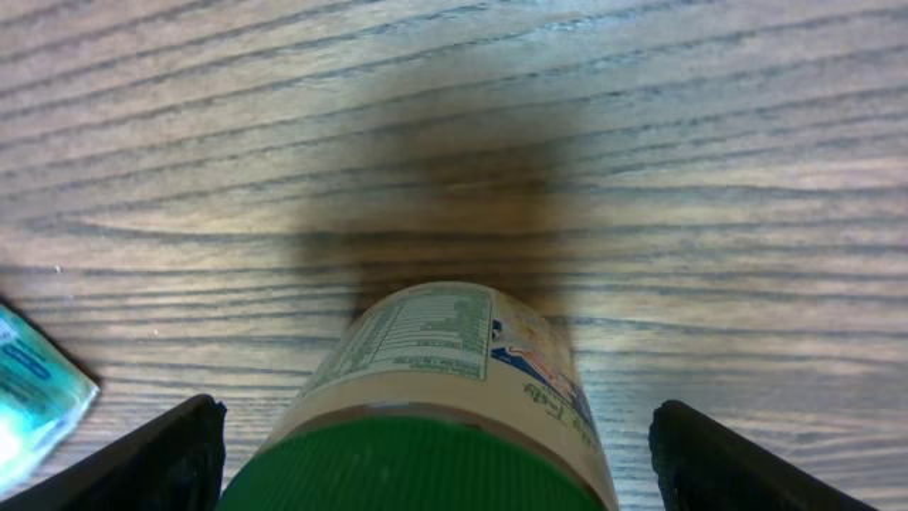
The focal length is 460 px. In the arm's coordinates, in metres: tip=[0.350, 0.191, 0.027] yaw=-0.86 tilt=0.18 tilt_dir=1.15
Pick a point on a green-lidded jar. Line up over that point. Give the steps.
Green-lidded jar: pixel (436, 420)
Where the gripper would land: (459, 348)
Error right in the picture ≈ 0.000 m
Error up in the picture ≈ 0.021 m (as if seen from straight overhead; perspective puts the point's pixel below the landing spot)
Picture right, in the arm's axes = (cos(yaw), sin(yaw)) = (cos(-0.86), sin(-0.86)) = (0.652, -0.758)
Picture up, in the arm's axes = (-sin(yaw), cos(yaw)) = (0.758, 0.652)
Move = error right · picture right + error up · picture up = 0.000 · (0.652, -0.758) + 0.021 · (0.758, 0.652) = (0.016, 0.014) m
New position = tip + move = (0.350, 0.191) + (0.016, 0.014) = (0.366, 0.205) m
Distance to move = √(0.016² + 0.014²) = 0.021 m
Already lined up (within 0.02 m)? 0.021 ≥ 0.02, so no
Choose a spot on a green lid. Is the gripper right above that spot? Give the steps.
Green lid: pixel (399, 463)
Where the gripper would land: (459, 348)
Error right in the picture ≈ -0.004 m
Error up in the picture ≈ 0.020 m (as if seen from straight overhead; perspective puts the point's pixel below the landing spot)
Picture right, in the arm's axes = (cos(yaw), sin(yaw)) = (cos(-0.86), sin(-0.86)) = (0.652, -0.758)
Picture up, in the arm's axes = (-sin(yaw), cos(yaw)) = (0.758, 0.652)
Move = error right · picture right + error up · picture up = -0.004 · (0.652, -0.758) + 0.020 · (0.758, 0.652) = (0.013, 0.016) m
New position = tip + move = (0.350, 0.191) + (0.013, 0.016) = (0.363, 0.207) m
Distance to move = √(0.013² + 0.016²) = 0.021 m
Lined up (within 0.02 m)? 0.021 ≥ 0.02, so no
